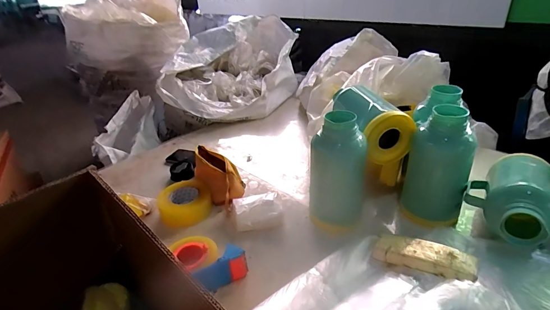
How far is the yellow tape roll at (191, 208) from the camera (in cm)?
85.9
